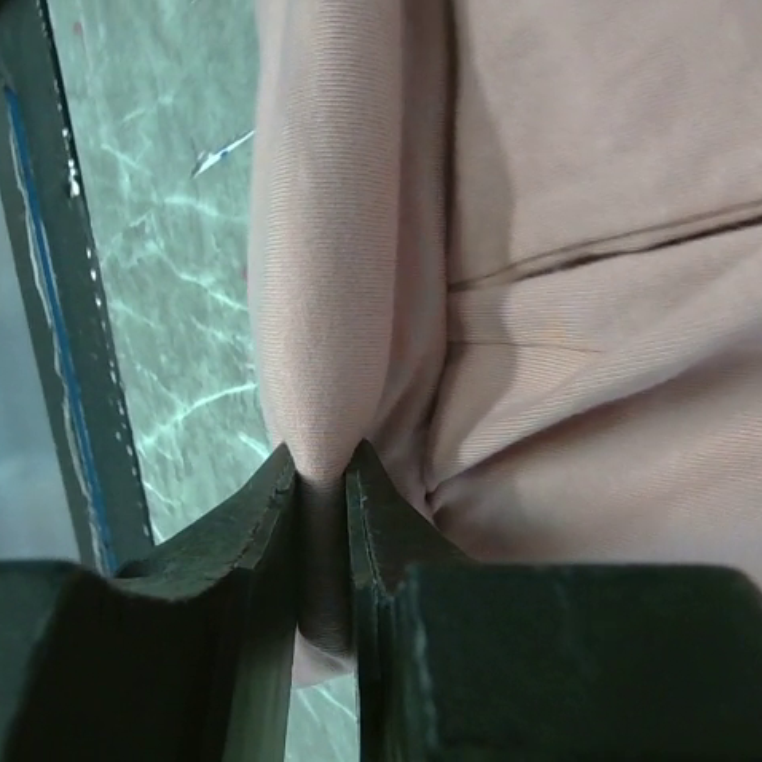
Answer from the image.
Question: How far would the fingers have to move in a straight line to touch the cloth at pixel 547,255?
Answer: 6.7 cm

